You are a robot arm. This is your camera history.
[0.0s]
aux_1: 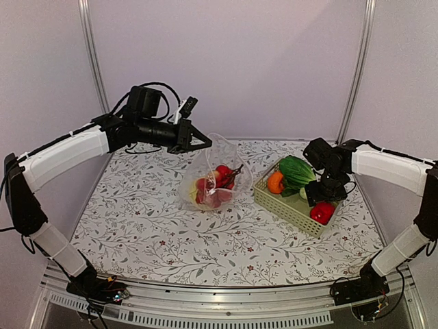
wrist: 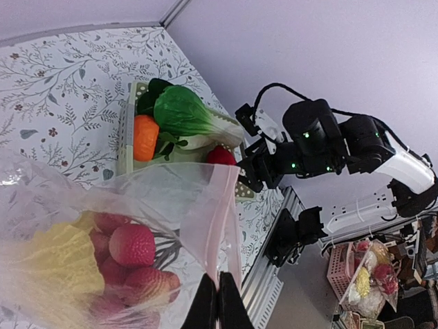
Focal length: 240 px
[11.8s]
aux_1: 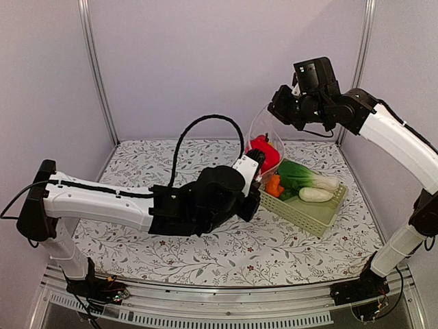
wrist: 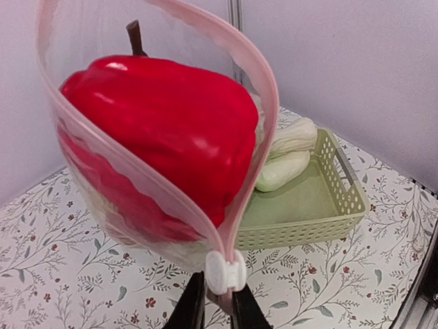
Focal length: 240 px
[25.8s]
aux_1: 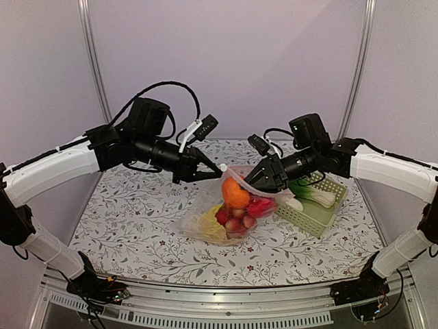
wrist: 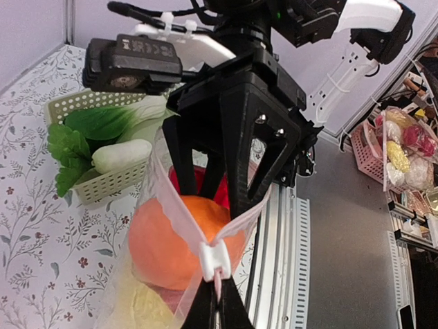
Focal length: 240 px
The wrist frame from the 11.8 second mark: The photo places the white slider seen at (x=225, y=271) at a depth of 78 mm.
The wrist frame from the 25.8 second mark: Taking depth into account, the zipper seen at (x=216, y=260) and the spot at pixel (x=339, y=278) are 504 mm apart.
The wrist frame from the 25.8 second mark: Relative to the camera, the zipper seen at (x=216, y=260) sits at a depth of 83 mm.
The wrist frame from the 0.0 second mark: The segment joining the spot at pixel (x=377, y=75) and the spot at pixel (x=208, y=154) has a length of 506 mm.
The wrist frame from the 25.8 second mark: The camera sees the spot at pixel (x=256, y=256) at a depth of 419 mm.
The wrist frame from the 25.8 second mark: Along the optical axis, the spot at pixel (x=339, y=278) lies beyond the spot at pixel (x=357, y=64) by 94 mm.
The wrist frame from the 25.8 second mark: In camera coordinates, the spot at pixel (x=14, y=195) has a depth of 314 mm.
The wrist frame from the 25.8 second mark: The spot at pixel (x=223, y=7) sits 159 mm from the camera.
